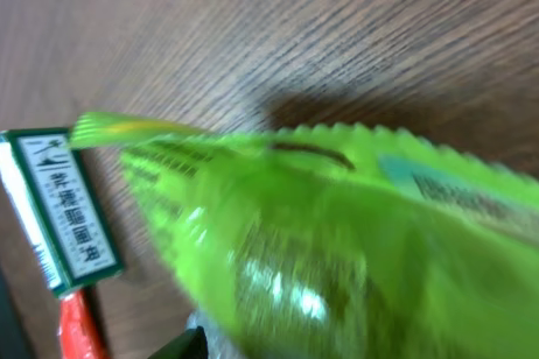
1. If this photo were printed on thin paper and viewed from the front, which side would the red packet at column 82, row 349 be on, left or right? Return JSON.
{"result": "left"}
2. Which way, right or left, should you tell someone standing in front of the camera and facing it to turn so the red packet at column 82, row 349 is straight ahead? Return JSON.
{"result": "right"}
